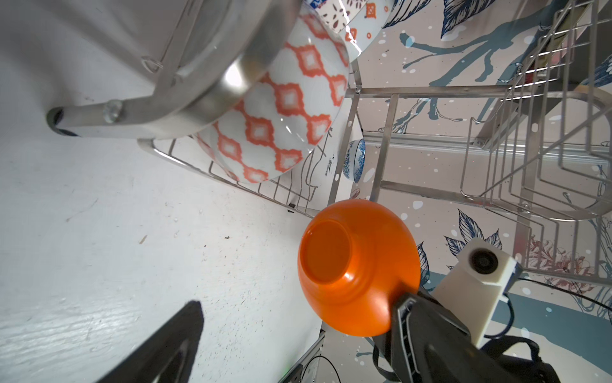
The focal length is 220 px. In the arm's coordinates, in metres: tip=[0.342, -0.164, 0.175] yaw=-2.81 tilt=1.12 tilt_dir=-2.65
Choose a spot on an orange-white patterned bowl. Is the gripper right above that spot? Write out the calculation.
Orange-white patterned bowl: at (268, 132)
Going straight down, the gripper lands at: (106, 228)
Error right in the picture: about 0.027 m
Error up in the picture: about 0.068 m
Picture right, in the arm's axes = (cos(yaw), sin(yaw)) = (cos(-2.81), sin(-2.81)) = (-0.946, -0.326)
Picture up, in the arm's axes = (-sin(yaw), cos(yaw)) = (0.326, -0.946)
Move = error right * picture right + error up * picture up = 0.027 * (-0.946, -0.326) + 0.068 * (0.326, -0.946) = (-0.003, -0.073) m
New position = tip + move = (0.342, -0.164) + (-0.003, -0.073) = (0.339, -0.237) m
Length of the move = sqrt((-0.003)^2 + (-0.073)^2) = 0.073 m
Lined up (within 0.02 m)? 0.073 >= 0.02, so no
